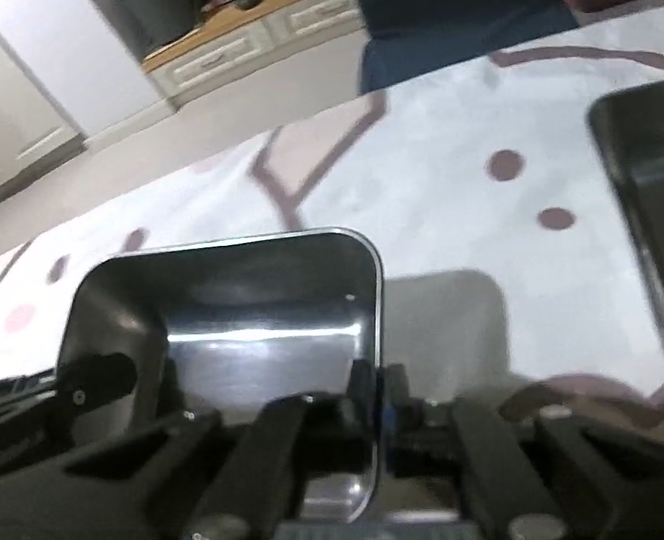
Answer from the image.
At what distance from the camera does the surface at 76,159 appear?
225.6 cm
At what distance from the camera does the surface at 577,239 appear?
24.1 cm
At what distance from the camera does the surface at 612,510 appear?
5.5 cm
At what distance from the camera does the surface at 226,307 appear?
22.9 cm
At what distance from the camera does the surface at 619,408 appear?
19.3 cm
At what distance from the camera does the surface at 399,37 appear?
97.3 cm
